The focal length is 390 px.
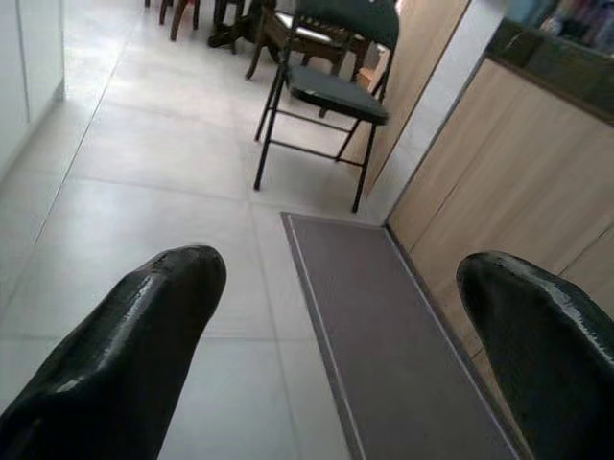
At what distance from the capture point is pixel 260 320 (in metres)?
1.04

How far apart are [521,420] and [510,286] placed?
2.8 centimetres

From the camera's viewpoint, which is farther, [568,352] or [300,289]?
[300,289]

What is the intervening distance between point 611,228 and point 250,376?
0.86 m

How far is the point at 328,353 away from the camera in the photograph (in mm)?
1004

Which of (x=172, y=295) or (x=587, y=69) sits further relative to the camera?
(x=587, y=69)

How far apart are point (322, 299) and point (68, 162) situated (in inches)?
37.20

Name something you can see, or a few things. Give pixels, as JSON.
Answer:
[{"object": "folding chair", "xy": [326, 87]}, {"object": "mat", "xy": [393, 345]}]

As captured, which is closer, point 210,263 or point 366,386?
point 210,263

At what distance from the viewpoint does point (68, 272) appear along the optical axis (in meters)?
0.95

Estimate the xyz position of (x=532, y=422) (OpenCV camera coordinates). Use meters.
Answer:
(0.044, 0.038, 0.076)

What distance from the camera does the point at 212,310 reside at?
0.10 meters

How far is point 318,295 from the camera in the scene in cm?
115.6

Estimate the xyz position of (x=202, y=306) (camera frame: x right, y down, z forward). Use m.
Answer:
(-0.026, 0.020, 0.096)

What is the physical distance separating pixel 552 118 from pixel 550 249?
0.33 m

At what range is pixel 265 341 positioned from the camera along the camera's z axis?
98.9 cm

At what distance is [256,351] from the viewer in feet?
3.14

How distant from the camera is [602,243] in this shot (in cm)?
85.2
